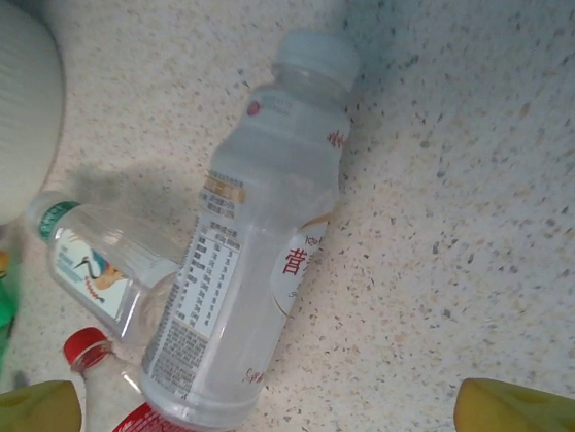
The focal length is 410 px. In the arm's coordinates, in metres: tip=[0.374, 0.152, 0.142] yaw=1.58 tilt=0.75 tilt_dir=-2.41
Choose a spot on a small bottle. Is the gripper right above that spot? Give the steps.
Small bottle: pixel (99, 273)
Spot straight below the gripper: (401, 335)
Gap right in the picture ≈ -0.159 m
Gap up in the picture ≈ 0.033 m
Picture right, in the arm's axes = (cos(yaw), sin(yaw)) = (cos(1.58), sin(1.58)) = (-0.009, 1.000)
Picture up, in the arm's axes = (-sin(yaw), cos(yaw)) = (-1.000, -0.009)
Move = gap right × picture right + gap up × picture up = -0.159 × (-0.009, 1.000) + 0.033 × (-1.000, -0.009) = (-0.032, -0.159) m
Goal = tip + move = (0.374, 0.152) + (-0.032, -0.159) = (0.342, -0.007) m
Distance to move = √((-0.032)² + (-0.159)²) = 0.162 m
Lined up (within 0.02 m)? 0.162 ≥ 0.02, so no
